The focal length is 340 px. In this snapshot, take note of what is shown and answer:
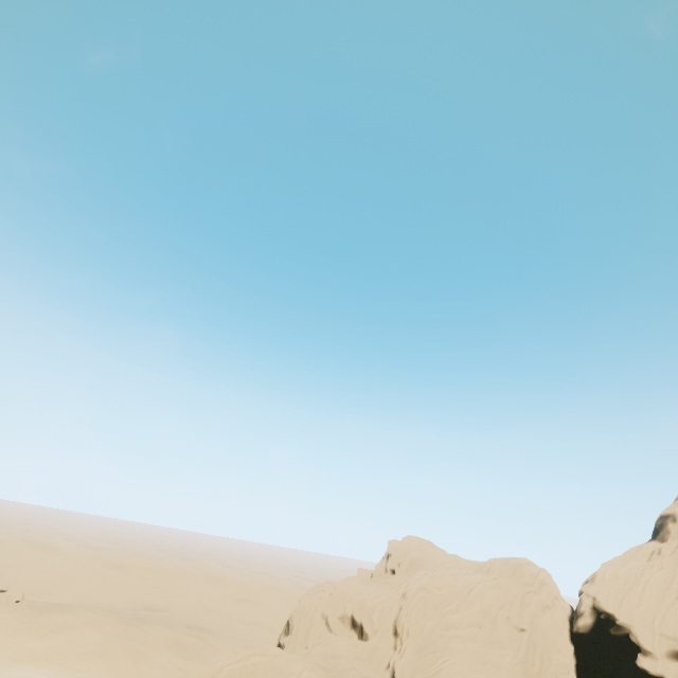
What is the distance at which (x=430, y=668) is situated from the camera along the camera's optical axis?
35.8m

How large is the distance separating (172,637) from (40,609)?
23.1 meters

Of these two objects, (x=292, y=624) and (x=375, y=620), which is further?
(x=292, y=624)

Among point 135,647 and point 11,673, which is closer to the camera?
point 11,673

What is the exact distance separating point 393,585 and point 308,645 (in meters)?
14.2

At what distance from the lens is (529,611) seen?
43031mm

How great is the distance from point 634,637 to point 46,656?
72333 millimetres

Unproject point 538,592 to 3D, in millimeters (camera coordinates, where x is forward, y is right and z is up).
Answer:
(45281, 26673, -33890)

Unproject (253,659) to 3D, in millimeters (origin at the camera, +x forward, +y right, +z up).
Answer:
(33250, -8364, -31432)

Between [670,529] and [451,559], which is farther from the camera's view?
[451,559]

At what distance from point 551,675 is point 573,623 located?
6.58 meters

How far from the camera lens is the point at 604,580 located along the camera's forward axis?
40625mm

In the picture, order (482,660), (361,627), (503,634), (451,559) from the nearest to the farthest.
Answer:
(482,660) → (503,634) → (361,627) → (451,559)

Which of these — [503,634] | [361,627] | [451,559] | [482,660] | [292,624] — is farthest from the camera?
[451,559]

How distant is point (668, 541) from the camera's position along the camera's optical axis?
41.0 m

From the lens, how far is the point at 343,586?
50531mm

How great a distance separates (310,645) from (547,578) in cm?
3412

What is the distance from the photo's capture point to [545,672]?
3825cm

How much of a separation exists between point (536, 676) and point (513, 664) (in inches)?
96.4

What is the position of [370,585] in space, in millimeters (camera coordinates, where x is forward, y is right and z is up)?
(51188, 4719, -37191)

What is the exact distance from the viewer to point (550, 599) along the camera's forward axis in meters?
44.3

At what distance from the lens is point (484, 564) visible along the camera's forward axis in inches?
2072

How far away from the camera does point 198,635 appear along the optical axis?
240 ft
